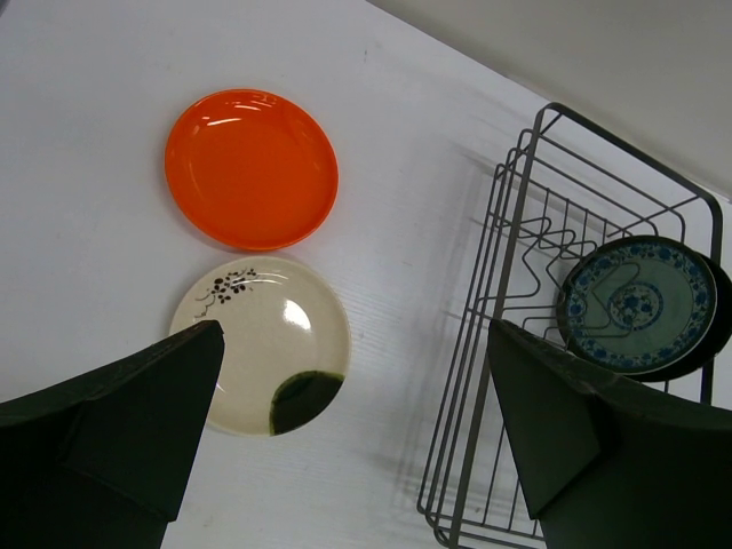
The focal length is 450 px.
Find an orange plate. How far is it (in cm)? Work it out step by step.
Location: (249, 162)
Edge pixels: (173, 130), (330, 209)
Size in pixels = sqrt((330 - 173)**2 + (209 - 130)**2) = 176 px
Actual size ~ 15.2 cm
Distance = focal length * actual size / size in pixels = 450 * 15.2 / 176 = 38.9 cm
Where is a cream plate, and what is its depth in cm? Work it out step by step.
Location: (280, 315)
Edge pixels: (232, 262), (301, 424)
Size in pixels = sqrt((301 - 232)**2 + (424 - 262)**2) = 176 px
Actual size ~ 15.2 cm
Distance = focal length * actual size / size in pixels = 450 * 15.2 / 176 = 38.9 cm
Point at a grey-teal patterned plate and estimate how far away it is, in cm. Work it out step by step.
Location: (636, 305)
Edge pixels: (570, 275), (706, 332)
Size in pixels = sqrt((706 - 570)**2 + (332 - 275)**2) = 147 px
Actual size ~ 14.4 cm
Distance = focal length * actual size / size in pixels = 450 * 14.4 / 147 = 44.1 cm
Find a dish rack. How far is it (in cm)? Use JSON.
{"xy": [575, 189], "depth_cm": 55.6}
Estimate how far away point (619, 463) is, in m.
0.07
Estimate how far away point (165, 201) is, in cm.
38.0
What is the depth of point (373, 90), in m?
0.47
